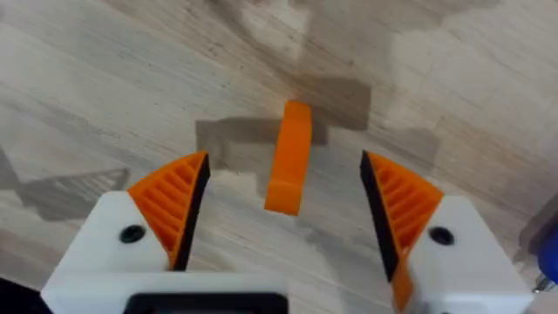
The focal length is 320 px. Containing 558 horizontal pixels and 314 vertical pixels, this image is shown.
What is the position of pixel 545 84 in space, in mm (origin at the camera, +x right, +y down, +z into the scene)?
(190, -50, 231)

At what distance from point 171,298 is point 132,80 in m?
0.191

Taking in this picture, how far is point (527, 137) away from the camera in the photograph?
0.247 metres

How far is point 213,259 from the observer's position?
0.309m

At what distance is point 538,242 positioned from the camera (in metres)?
0.284

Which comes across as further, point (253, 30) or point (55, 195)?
point (55, 195)

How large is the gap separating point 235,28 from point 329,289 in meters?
0.254

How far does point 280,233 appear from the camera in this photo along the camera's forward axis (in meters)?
0.293

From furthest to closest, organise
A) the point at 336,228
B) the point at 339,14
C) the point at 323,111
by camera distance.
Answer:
the point at 336,228
the point at 323,111
the point at 339,14

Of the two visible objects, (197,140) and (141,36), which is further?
(197,140)

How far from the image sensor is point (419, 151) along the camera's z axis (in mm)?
256

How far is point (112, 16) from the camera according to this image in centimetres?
22.7

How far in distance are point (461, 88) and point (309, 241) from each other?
7.03 inches

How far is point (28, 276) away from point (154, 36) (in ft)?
0.956

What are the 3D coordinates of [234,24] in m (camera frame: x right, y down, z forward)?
(-0.034, -0.091, 0.226)

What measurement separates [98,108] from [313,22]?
0.593ft

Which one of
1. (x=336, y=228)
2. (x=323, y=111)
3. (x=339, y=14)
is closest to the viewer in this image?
(x=339, y=14)

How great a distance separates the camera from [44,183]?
285 millimetres

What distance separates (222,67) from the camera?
23.7 centimetres

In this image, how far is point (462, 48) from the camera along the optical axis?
0.224m

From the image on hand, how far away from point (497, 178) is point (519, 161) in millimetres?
20

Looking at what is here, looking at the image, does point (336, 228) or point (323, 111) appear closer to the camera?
point (323, 111)

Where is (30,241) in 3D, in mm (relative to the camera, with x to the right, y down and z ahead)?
(-246, 86, 311)
